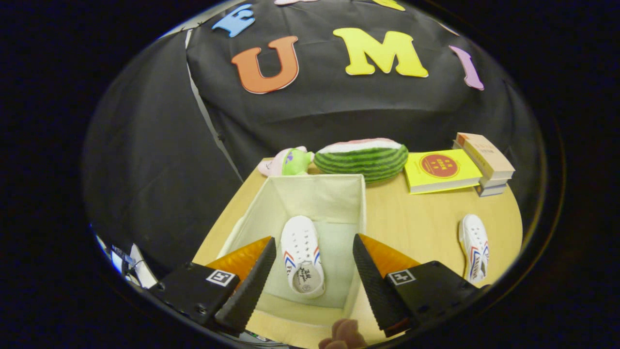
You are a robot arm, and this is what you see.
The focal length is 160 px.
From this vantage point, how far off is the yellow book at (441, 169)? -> 38.6 centimeters
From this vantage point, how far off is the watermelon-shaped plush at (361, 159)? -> 40.5 centimeters
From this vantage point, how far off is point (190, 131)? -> 57.7 centimeters
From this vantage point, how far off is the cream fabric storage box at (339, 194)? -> 29.9 centimeters
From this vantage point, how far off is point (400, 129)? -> 57.7 centimeters
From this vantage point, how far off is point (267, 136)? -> 73.1 centimeters
